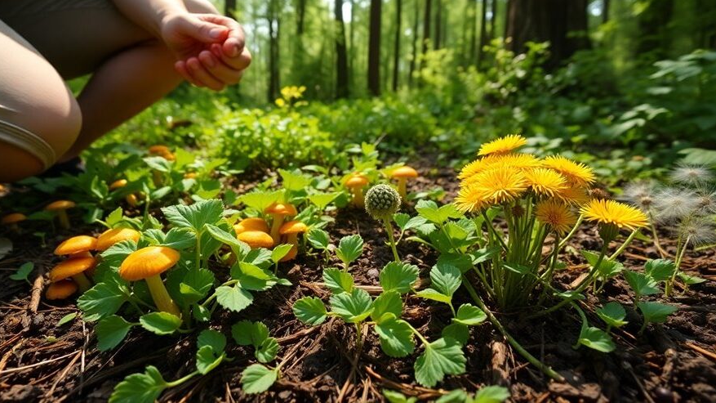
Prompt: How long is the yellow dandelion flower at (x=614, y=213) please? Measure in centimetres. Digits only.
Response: 4.4

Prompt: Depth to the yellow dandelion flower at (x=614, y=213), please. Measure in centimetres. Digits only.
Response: 29.9

